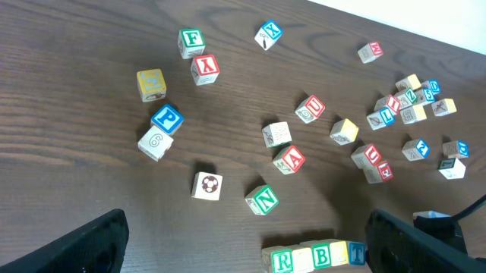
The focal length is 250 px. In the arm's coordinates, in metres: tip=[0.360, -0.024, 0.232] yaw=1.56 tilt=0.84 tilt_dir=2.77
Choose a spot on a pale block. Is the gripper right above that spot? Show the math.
Pale block: pixel (208, 181)
Going straight down, the gripper lands at: (172, 218)
Offset right in the image ~ 0.036 m
Offset up in the image ~ 0.044 m
Image right, in the arm's axes = (cos(yaw), sin(yaw)) = (cos(1.56), sin(1.56)) = (0.011, 1.000)
Image up, in the arm's axes = (-sin(yaw), cos(yaw)) = (-1.000, 0.011)
Move = offset right * image right + offset up * image up = 0.036 * (0.011, 1.000) + 0.044 * (-1.000, 0.011) = (-0.044, 0.036) m
Target = tip + move = (0.360, -0.024) + (-0.044, 0.036) = (0.316, 0.012) m
Distance to move = sqrt((-0.044)**2 + 0.036**2) = 0.057 m
Lined up (within 0.02 m)? 0.057 >= 0.02, so no
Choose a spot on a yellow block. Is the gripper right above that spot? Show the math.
Yellow block: pixel (150, 80)
Going straight down, the gripper lands at: (172, 218)
Offset right in the image ~ -0.047 m
Offset up in the image ~ 0.166 m
Image right, in the arm's axes = (cos(yaw), sin(yaw)) = (cos(1.56), sin(1.56)) = (0.011, 1.000)
Image up, in the arm's axes = (-sin(yaw), cos(yaw)) = (-1.000, 0.011)
Move = offset right * image right + offset up * image up = -0.047 * (0.011, 1.000) + 0.166 * (-1.000, 0.011) = (-0.167, -0.045) m
Target = tip + move = (0.360, -0.024) + (-0.167, -0.045) = (0.193, -0.069) m
Distance to move = sqrt((-0.167)**2 + (-0.045)**2) = 0.173 m
Lined up (within 0.02 m)? 0.173 >= 0.02, so no
